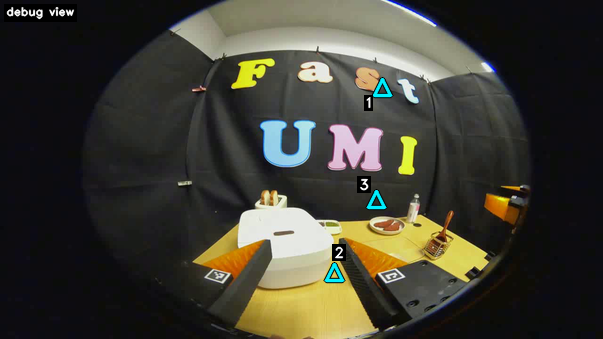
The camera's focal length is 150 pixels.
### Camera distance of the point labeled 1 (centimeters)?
80.1 cm.

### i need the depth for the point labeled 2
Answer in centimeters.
35.7 cm.

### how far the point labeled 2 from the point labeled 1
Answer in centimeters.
123.0 cm.

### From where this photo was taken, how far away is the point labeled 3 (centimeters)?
83.8 cm.

